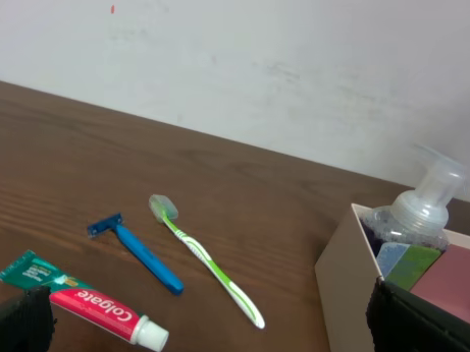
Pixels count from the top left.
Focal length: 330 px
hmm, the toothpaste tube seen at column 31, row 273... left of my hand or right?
left
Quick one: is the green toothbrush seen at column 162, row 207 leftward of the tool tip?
yes
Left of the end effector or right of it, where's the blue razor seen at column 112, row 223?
left
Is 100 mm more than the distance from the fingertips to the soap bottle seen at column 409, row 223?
no
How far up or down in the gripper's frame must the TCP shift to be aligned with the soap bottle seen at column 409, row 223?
down 84 mm
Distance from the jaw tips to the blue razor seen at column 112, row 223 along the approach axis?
222 mm
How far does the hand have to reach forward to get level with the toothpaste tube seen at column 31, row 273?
142 mm
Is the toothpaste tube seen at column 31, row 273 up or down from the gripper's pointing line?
down
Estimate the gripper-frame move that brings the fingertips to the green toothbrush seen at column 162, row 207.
left 49 mm, down 121 mm, forward 263 mm
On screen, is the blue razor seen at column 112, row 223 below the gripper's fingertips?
no
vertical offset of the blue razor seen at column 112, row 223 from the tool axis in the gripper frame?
down 117 mm
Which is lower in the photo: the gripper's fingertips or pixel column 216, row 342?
pixel column 216, row 342
